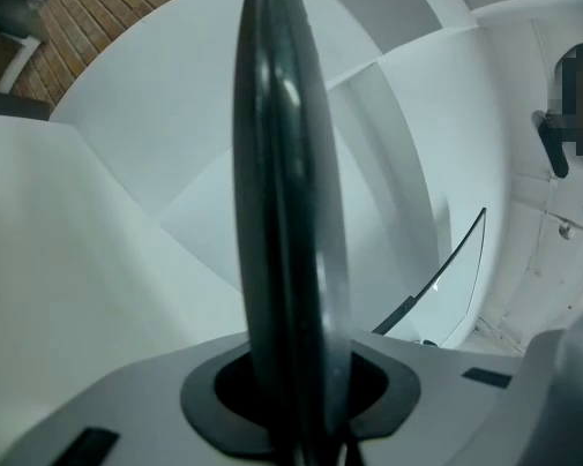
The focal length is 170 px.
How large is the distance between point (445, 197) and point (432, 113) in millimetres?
357

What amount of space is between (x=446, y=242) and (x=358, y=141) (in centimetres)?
68.5

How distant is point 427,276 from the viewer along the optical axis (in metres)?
0.98

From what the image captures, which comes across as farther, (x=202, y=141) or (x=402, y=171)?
(x=402, y=171)

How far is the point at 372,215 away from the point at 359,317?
23.94 inches

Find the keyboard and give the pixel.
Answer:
[281,181]

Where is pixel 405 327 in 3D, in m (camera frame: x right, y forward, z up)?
(0.461, 0.569, -0.374)

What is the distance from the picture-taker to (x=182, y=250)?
1.121 feet

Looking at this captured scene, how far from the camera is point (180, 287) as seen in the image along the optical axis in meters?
0.26

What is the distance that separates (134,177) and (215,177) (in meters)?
0.17

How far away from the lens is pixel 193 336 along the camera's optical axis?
0.20 metres

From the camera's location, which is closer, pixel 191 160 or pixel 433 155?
pixel 191 160

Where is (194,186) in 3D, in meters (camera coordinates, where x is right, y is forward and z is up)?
(-0.196, 0.323, 0.097)

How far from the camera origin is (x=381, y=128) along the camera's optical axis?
1.828 feet

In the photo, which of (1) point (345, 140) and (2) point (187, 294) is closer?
(2) point (187, 294)

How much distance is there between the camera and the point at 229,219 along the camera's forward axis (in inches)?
14.54

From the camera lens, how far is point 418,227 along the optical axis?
762mm

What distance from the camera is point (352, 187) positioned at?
0.64 m
